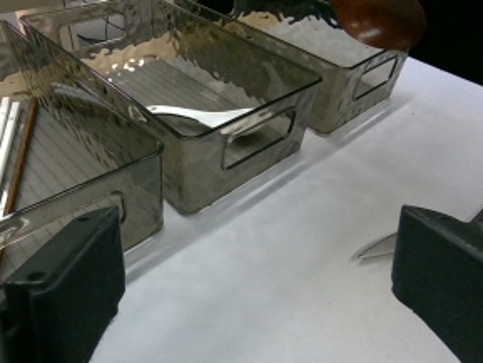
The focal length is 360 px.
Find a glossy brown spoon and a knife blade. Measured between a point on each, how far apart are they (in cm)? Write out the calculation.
Glossy brown spoon: at (385, 22), depth ≈ 25.7 cm
Knife blade: at (381, 246), depth ≈ 28.1 cm
Gap across the image ≈ 16.3 cm
Depth gap = 28.1 - 25.7 = 2.4 cm
Straight-line distance = sqrt(gap across the image^2 + depth gap^2) = sqrt(16.3^2 + 2.4^2) = 16.5 cm
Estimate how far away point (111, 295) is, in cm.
8.9
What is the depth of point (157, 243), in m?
0.268
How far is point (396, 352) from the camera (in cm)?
22.6
